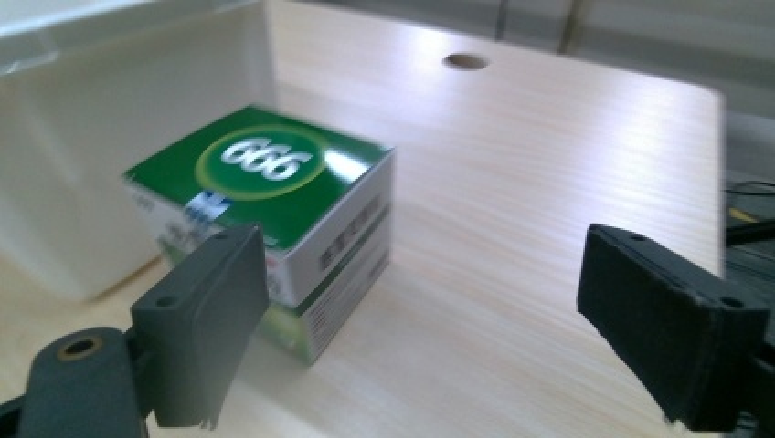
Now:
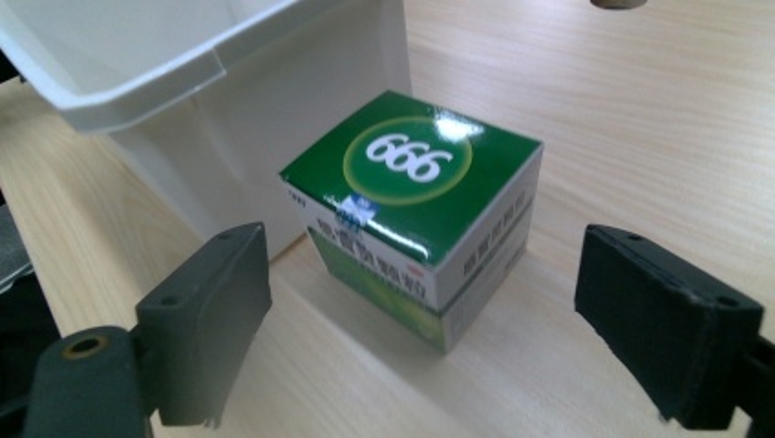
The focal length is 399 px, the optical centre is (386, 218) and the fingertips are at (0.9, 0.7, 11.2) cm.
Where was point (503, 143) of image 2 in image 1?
[358, 148]
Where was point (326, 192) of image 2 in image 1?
[175, 191]
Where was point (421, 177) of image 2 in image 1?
[277, 176]
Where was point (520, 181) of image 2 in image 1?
[374, 178]
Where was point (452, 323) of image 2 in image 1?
[314, 328]
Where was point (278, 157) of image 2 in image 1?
[126, 166]
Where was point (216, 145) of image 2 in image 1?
[42, 139]
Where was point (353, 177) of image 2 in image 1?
[206, 178]
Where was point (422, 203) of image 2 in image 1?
[275, 198]
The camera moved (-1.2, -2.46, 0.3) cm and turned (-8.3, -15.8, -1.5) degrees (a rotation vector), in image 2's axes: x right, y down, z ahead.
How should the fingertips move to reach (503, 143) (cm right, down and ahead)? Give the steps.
Same point in image 1: (358, 148)
Lens distortion: small
Corrected for the turn = (358, 148) rotated by (8.3, 15.8, 1.5) degrees = (473, 85)
Shift in y = 85 - 143 = -58 px
Pixels from centre = 85 - 218 = -133 px
Depth = (focal length * move down - pixels from centre * move ahead) / shift = (399 * (-2.46) - (-133) * 0.3) / (-58) = (-981.54 - (-39.9)) / (-58) = -941.64 / (-58) = 16.2 cm
Right of the camera = (x - centre x) * depth / focal length = (503 - 386) * 16.2 / 399 = 4.8 cm
Down from the camera = (y - centre y) * depth / focal length = (143 - 218) * 16.2 / 399 = -3.0 cm
From the fingertips = (right, down, depth) - fingertips = (4.8, -3.0, 16.2) - (0.9, 0.7, 11.2) = (3.9, -3.7, 5.0) cm
Would the fingertips close on that exact spot? no
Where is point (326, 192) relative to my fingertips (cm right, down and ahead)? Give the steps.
Same point in image 1: (175, 191)
Lens distortion: small
Corrected for the turn = (175, 191) rotated by (8.3, 15.8, 1.5) degrees = (299, 133)
Shift in y = 133 - 192 = -59 px
Pixels from centre = 133 - 218 = -85 px
Depth = (focal length * move down - pixels from centre * move ahead) / shift = (399 * (-2.46) - (-85) * 0.3) / (-59) = (-981.54 - (-25.5)) / (-59) = -956.04 / (-59) = 16.2 cm
Right of the camera = (x - centre x) * depth / focal length = (326 - 386) * 16.2 / 399 = -2.4 cm
Down from the camera = (y - centre y) * depth / focal length = (192 - 218) * 16.2 / 399 = -1.1 cm
From the fingertips = (right, down, depth) - fingertips = (-2.4, -1.1, 16.2) - (0.9, 0.7, 11.2) = (-3.3, -1.8, 5.0) cm
Would the fingertips close on that exact spot? no
